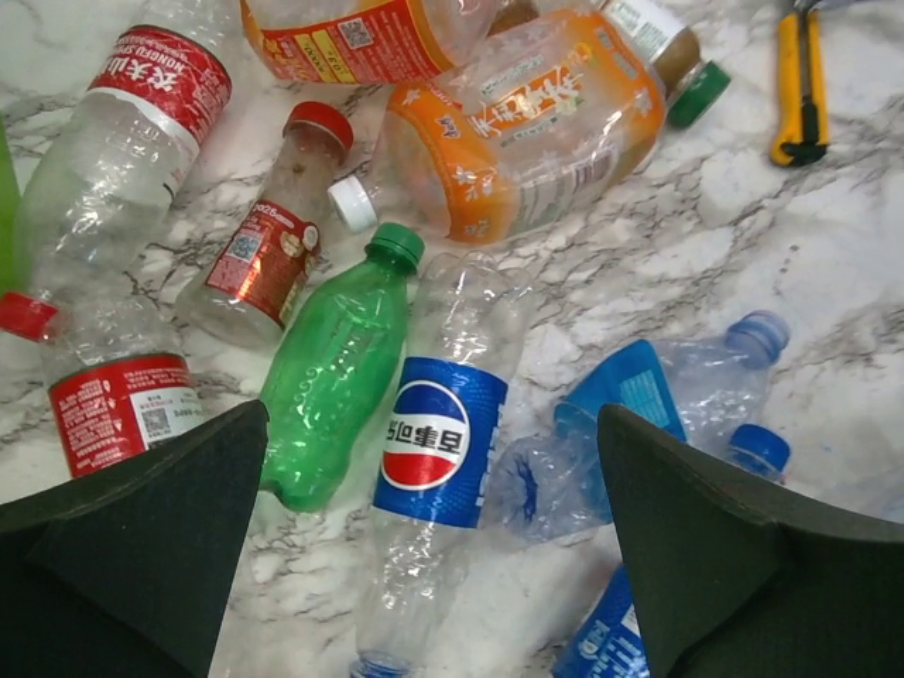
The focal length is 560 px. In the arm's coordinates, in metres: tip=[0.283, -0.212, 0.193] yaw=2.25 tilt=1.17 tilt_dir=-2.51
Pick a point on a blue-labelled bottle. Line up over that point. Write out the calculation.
Blue-labelled bottle: pixel (698, 389)
Going straight down, the gripper lands at: (414, 457)
Offset right in the picture ≈ 0.176 m
Offset up in the picture ≈ 0.047 m
Picture right, in the arm's axes = (cos(yaw), sin(yaw)) = (cos(2.25), sin(2.25)) = (-0.628, 0.778)
Picture up, in the arm's axes = (-sin(yaw), cos(yaw)) = (-0.778, -0.628)
Move = offset right * picture right + offset up * picture up = 0.176 * (-0.628, 0.778) + 0.047 * (-0.778, -0.628) = (-0.147, 0.107) m
Goal = tip + move = (0.283, -0.212) + (-0.147, 0.107) = (0.136, -0.105) m
Length of the move = sqrt((-0.147)^2 + 0.107^2) = 0.182 m
Lined up before moving (within 0.02 m)? 0.182 >= 0.02, so no
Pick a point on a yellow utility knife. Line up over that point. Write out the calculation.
Yellow utility knife: pixel (801, 141)
Going straight down, the gripper lands at: (414, 457)
Offset right in the picture ≈ 0.261 m
Offset up in the picture ≈ 0.217 m
Picture right, in the arm's axes = (cos(yaw), sin(yaw)) = (cos(2.25), sin(2.25)) = (-0.628, 0.778)
Picture up, in the arm's axes = (-sin(yaw), cos(yaw)) = (-0.778, -0.628)
Move = offset right * picture right + offset up * picture up = 0.261 * (-0.628, 0.778) + 0.217 * (-0.778, -0.628) = (-0.333, 0.067) m
Goal = tip + move = (0.283, -0.212) + (-0.333, 0.067) = (-0.050, -0.145) m
Length of the move = sqrt((-0.333)^2 + 0.067^2) = 0.340 m
Lined up before moving (within 0.02 m)? 0.340 >= 0.02, so no
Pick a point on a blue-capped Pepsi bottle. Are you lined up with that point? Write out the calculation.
Blue-capped Pepsi bottle: pixel (472, 310)
Going straight down, the gripper lands at: (414, 457)
Offset right in the picture ≈ 0.029 m
Offset up in the picture ≈ 0.076 m
Picture right, in the arm's axes = (cos(yaw), sin(yaw)) = (cos(2.25), sin(2.25)) = (-0.628, 0.778)
Picture up, in the arm's axes = (-sin(yaw), cos(yaw)) = (-0.778, -0.628)
Move = offset right * picture right + offset up * picture up = 0.029 * (-0.628, 0.778) + 0.076 * (-0.778, -0.628) = (-0.077, -0.025) m
Goal = tip + move = (0.283, -0.212) + (-0.077, -0.025) = (0.206, -0.237) m
Length of the move = sqrt((-0.077)^2 + (-0.025)^2) = 0.081 m
Lined up (within 0.02 m)? 0.081 >= 0.02, so no
